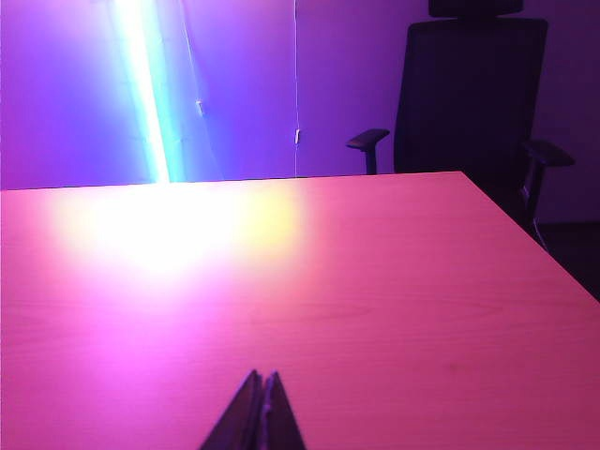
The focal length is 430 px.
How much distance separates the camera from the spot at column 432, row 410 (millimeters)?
291 mm.

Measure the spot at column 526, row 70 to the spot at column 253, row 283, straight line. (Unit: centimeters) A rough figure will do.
126 cm.

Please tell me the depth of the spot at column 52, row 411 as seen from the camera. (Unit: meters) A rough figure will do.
0.30 m.

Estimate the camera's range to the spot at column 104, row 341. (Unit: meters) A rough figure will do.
0.37 m.

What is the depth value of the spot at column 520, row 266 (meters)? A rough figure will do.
0.45 m.

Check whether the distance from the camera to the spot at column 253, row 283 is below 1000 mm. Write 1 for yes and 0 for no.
1

